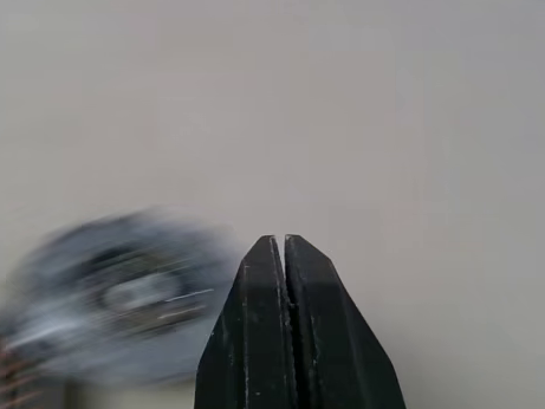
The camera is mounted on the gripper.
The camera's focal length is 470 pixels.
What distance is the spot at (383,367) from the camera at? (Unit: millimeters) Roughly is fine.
About 70 millimeters.
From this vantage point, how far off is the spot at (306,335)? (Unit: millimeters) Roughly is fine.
About 71 millimeters.
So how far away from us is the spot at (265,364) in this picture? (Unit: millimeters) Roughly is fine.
About 66 millimeters.
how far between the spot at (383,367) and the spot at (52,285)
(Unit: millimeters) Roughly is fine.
About 123 millimeters.
